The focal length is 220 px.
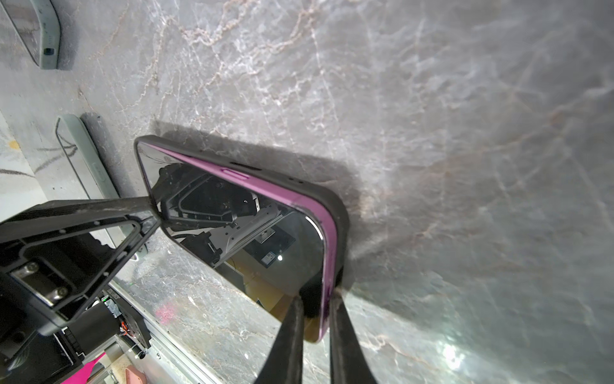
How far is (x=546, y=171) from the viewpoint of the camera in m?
0.05

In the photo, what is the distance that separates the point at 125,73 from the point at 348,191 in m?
0.17

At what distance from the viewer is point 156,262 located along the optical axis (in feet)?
0.77

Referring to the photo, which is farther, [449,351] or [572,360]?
[449,351]

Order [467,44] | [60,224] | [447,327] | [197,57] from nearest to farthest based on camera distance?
[467,44], [447,327], [197,57], [60,224]

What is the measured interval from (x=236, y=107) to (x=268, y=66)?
0.087ft

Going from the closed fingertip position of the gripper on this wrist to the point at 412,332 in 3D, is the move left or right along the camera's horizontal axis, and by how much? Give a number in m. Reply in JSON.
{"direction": "right", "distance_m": 0.042}

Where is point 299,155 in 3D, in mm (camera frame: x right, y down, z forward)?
(-6, -11, 92)

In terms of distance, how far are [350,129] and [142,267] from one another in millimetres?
322

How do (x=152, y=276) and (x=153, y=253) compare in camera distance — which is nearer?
(x=153, y=253)

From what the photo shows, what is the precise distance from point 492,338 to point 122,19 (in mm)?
227

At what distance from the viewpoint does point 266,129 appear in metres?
0.10

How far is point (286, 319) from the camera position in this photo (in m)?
0.08

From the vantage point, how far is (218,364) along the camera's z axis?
241 mm

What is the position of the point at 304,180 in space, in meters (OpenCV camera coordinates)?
(-0.004, -0.001, 0.094)

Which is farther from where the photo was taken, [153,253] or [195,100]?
[153,253]

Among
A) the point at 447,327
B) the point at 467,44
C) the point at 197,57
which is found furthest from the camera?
the point at 197,57

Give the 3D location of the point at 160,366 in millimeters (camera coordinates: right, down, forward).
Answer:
(-289, 319, 404)

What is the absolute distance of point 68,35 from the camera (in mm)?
166

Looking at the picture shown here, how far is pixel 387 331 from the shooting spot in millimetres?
98

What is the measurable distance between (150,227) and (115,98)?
0.308 ft

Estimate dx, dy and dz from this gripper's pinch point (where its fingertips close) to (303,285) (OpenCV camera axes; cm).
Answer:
(-0.4, -0.9, 0.0)

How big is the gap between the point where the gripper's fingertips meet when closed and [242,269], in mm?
45

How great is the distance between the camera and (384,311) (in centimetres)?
9.5

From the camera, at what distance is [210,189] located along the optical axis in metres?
0.11

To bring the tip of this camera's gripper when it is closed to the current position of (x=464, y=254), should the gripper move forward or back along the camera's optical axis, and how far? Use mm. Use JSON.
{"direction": "back", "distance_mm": 23}
